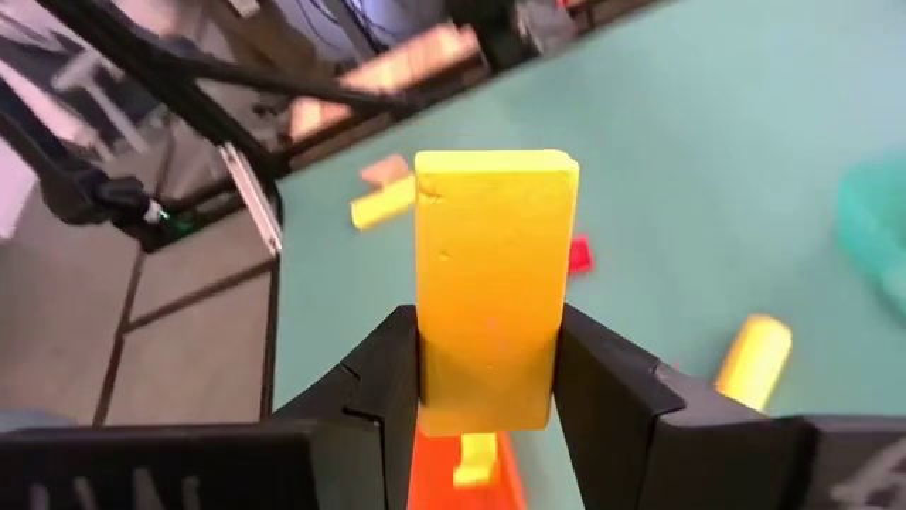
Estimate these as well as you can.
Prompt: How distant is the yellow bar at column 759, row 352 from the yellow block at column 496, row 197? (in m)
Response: 0.315 meters.

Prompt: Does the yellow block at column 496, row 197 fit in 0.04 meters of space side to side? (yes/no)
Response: Yes.

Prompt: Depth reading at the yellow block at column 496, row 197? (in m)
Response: 0.081 meters.

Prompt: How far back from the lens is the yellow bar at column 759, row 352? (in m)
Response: 0.310 meters.

